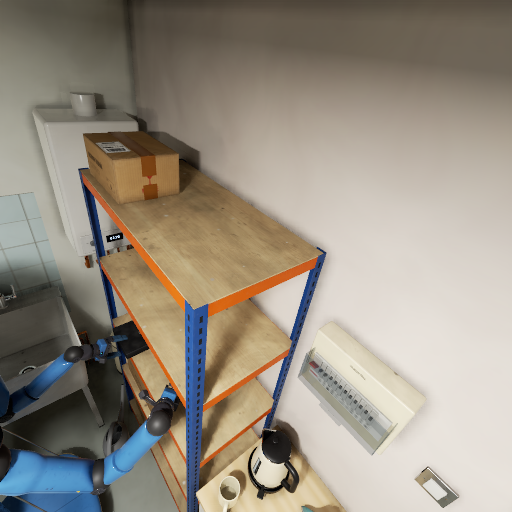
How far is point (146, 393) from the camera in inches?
40.87

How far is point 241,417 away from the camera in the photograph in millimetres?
1291

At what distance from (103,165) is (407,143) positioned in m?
0.89

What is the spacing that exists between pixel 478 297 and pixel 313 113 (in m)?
0.59

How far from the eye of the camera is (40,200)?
160.9 cm

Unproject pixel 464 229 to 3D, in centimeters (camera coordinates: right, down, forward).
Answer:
(42.1, -5.3, 59.4)

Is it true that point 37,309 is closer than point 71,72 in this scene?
No

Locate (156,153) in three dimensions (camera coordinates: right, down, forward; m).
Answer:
(-0.329, -0.339, 0.974)

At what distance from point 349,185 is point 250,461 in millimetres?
1215

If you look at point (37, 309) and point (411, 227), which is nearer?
point (411, 227)

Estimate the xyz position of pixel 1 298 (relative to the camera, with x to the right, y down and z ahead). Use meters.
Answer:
(-1.445, 0.241, 1.672)

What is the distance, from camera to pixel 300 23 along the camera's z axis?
74.5cm

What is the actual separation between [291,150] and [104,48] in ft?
4.07

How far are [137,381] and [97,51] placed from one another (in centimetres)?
176.3

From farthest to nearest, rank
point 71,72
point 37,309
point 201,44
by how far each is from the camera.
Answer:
point 37,309
point 71,72
point 201,44

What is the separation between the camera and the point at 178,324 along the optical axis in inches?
44.46

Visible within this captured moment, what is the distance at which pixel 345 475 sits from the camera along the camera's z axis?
1129 mm

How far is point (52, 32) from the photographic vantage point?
1.31m

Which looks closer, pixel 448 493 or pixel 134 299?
pixel 448 493

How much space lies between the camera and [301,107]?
0.81 meters

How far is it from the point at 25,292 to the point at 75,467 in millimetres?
1297

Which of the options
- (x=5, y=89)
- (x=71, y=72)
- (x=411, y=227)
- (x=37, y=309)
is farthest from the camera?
(x=37, y=309)

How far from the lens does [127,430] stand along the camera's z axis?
6.296 ft
